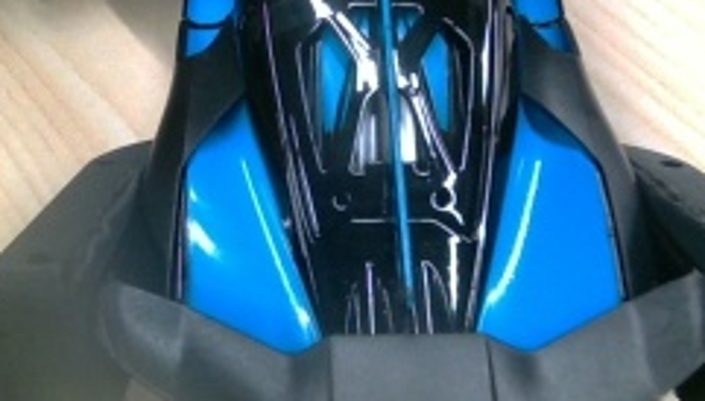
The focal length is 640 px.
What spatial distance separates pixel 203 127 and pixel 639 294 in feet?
0.172

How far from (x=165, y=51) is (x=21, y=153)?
33mm

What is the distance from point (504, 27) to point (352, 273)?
3.8cm

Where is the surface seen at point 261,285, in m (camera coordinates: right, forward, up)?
(-0.010, 0.068, -0.009)

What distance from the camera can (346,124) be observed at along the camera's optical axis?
0.244ft

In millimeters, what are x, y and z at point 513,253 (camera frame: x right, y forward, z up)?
(17, 71, -6)

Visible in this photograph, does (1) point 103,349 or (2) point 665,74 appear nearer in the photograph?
(1) point 103,349

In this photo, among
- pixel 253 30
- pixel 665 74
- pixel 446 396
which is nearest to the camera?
pixel 446 396

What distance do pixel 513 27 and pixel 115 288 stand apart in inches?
2.29

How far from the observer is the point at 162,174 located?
2.89 inches

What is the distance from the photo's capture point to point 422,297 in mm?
68

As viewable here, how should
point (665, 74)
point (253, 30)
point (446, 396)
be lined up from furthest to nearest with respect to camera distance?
point (665, 74)
point (253, 30)
point (446, 396)

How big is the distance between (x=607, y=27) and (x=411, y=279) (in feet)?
0.290

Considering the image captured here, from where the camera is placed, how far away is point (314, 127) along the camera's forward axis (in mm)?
75

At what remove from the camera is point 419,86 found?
7.6 centimetres

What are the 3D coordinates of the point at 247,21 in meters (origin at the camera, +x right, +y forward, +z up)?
(-0.014, 0.080, 0.023)

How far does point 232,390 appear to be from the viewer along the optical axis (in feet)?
0.193

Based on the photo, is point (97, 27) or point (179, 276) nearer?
point (179, 276)

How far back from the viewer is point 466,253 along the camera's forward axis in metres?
0.070

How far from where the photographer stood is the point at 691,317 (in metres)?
0.067

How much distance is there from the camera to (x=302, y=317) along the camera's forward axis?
0.219 feet

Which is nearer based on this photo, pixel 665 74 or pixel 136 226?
pixel 136 226
